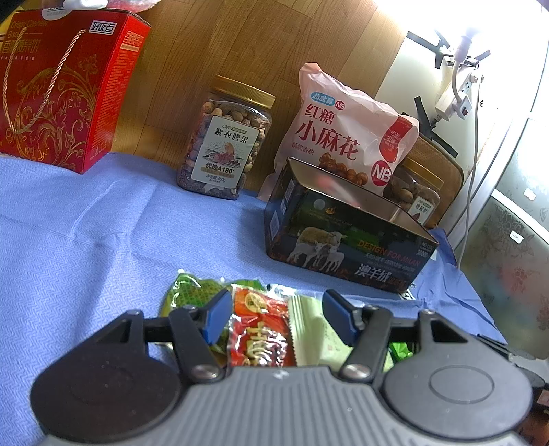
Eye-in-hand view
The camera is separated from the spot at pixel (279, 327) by 0.16 m.
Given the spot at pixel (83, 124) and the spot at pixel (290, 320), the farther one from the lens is the spot at pixel (83, 124).
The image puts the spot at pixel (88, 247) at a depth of 0.15 m.
